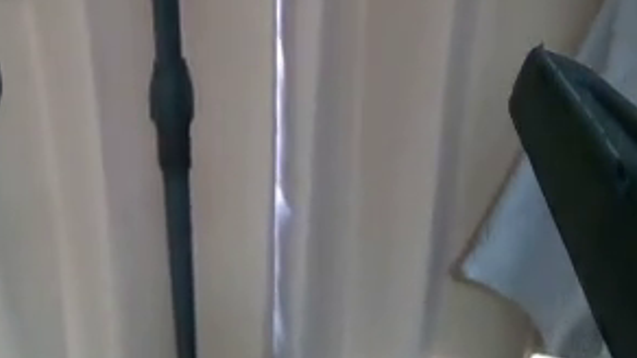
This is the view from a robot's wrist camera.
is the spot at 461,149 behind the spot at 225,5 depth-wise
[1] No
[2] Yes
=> [2]
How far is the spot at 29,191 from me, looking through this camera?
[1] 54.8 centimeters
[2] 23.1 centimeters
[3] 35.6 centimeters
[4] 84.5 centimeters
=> [4]
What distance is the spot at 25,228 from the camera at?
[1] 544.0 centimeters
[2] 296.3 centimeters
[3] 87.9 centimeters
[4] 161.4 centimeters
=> [3]
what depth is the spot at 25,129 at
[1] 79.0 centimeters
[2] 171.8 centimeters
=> [1]
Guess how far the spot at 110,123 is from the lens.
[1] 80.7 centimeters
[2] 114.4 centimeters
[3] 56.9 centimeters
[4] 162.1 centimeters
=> [1]
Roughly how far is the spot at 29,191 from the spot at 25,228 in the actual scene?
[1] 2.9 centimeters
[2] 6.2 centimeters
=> [2]
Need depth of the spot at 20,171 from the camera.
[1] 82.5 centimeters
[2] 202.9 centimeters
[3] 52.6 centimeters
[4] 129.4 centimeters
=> [1]
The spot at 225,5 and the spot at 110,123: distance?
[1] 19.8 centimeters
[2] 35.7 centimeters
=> [1]
